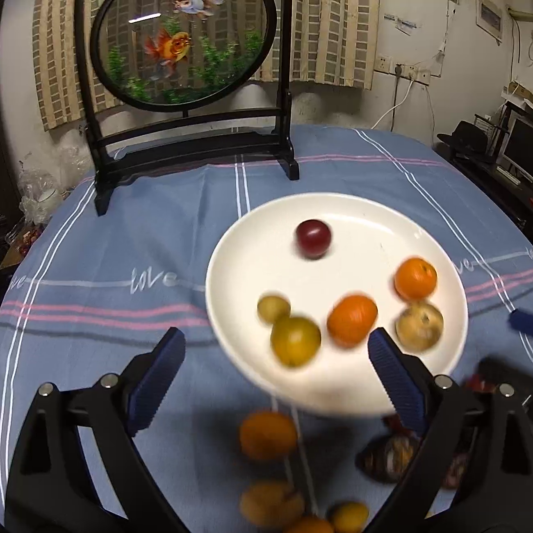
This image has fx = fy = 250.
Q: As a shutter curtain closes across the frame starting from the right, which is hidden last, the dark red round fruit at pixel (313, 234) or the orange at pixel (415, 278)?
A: the dark red round fruit
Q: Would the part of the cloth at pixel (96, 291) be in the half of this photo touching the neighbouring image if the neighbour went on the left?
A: yes
